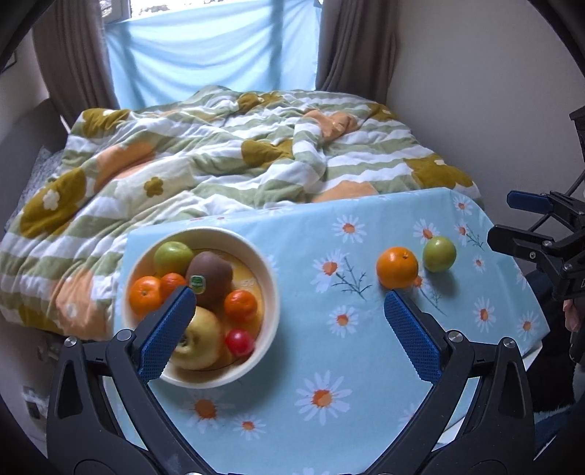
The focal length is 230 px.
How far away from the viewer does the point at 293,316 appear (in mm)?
256

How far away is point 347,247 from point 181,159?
575 mm

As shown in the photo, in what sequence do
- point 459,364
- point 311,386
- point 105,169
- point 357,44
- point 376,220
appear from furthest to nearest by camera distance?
point 357,44
point 105,169
point 376,220
point 311,386
point 459,364

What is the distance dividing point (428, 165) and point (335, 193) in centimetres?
35.1

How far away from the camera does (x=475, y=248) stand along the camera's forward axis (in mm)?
323

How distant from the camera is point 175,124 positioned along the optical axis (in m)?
0.721

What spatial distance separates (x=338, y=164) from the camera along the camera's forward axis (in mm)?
738

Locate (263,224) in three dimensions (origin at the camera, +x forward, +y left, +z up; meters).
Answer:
(0.336, 0.042, -0.002)

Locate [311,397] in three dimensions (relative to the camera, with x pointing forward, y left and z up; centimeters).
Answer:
(19.5, -2.3, -19.4)

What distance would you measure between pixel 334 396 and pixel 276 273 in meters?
0.174

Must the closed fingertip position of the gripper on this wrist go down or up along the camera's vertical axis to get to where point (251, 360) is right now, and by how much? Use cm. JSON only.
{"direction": "down", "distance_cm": 10.1}

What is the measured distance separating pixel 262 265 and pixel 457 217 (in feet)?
1.281

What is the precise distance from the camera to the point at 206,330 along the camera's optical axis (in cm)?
18.3

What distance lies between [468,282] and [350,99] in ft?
3.599

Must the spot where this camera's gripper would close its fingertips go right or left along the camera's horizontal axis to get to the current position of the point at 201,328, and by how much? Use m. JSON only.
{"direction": "left", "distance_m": 0.083}

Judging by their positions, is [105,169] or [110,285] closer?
[110,285]

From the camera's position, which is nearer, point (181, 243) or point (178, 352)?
point (178, 352)

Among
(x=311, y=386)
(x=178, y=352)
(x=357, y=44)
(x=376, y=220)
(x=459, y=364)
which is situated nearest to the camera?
(x=459, y=364)

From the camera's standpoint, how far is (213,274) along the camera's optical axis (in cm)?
23.1

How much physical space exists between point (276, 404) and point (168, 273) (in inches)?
7.71

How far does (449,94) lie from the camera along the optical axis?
28.41 inches

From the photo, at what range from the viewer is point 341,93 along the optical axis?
3.773ft

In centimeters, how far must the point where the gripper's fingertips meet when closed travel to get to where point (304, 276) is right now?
16.2

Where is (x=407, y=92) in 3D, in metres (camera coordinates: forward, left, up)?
(0.995, -0.660, 0.743)

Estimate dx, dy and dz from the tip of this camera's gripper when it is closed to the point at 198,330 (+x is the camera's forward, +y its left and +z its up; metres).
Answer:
(0.047, 0.084, -0.064)

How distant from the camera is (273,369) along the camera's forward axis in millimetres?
214
